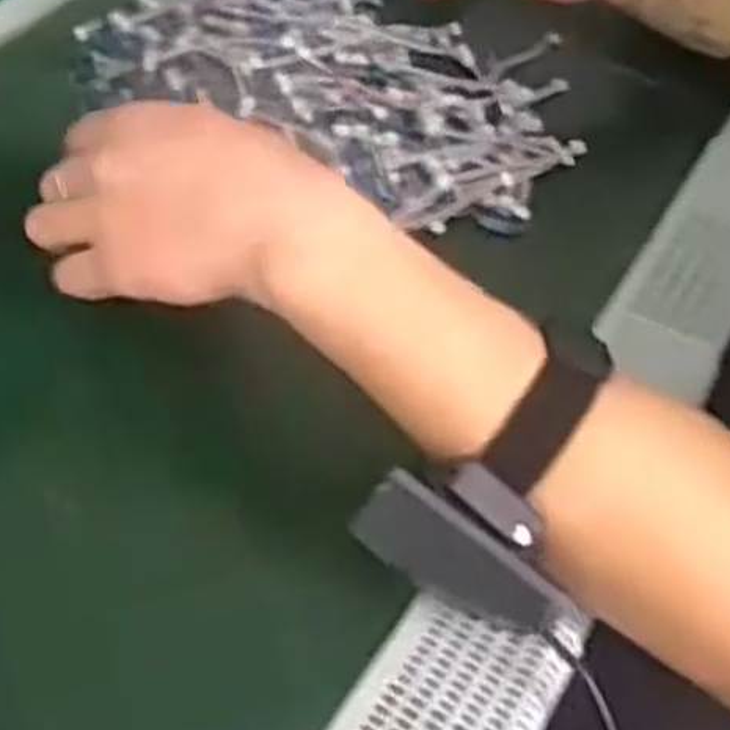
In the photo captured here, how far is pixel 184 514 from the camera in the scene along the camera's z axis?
1.879 ft

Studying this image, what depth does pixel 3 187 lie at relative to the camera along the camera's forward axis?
1.822 ft

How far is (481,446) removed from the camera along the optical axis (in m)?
0.421

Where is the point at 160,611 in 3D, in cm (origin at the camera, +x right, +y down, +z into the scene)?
(-9.7, 11.5, 56.4)

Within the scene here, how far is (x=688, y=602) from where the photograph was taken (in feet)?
1.374

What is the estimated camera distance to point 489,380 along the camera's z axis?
0.424m

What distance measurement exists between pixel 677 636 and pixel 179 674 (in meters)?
0.239

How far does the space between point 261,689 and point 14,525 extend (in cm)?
13.8

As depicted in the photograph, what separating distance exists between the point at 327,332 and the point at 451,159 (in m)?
0.207

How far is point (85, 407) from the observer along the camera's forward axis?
0.557m

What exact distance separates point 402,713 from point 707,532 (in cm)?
11.5

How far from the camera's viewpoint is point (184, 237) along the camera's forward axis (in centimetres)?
44.2

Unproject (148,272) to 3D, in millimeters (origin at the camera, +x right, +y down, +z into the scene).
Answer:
(-84, -36, 449)

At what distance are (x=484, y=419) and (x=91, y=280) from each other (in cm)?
16.7

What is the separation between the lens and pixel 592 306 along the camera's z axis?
57.7cm

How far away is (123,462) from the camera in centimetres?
56.4

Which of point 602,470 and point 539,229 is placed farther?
point 539,229

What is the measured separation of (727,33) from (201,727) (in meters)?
0.451

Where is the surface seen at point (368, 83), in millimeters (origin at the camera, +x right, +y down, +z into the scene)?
(2, -151, 625)
